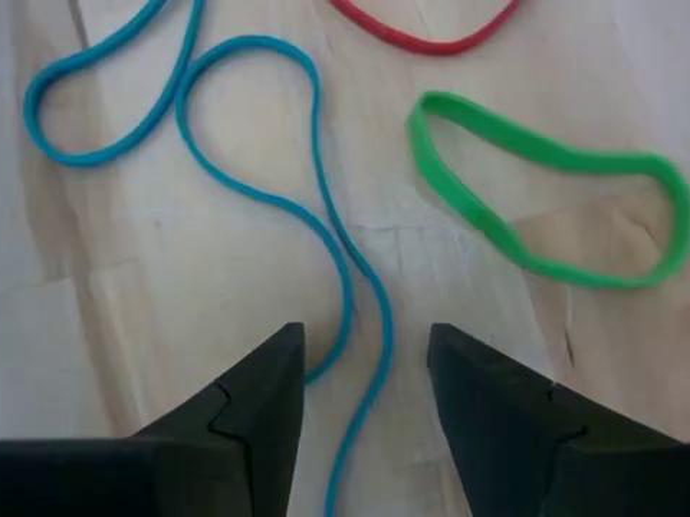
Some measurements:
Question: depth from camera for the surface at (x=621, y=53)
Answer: The surface at (x=621, y=53) sits about 0.118 metres away.

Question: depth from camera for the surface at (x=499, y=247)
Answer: The surface at (x=499, y=247) sits about 0.111 metres away.

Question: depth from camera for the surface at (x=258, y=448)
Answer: The surface at (x=258, y=448) sits about 0.061 metres away.

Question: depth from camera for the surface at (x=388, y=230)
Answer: The surface at (x=388, y=230) sits about 0.111 metres away.

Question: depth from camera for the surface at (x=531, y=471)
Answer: The surface at (x=531, y=471) sits about 0.065 metres away.

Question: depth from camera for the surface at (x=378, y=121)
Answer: The surface at (x=378, y=121) sits about 0.113 metres away.

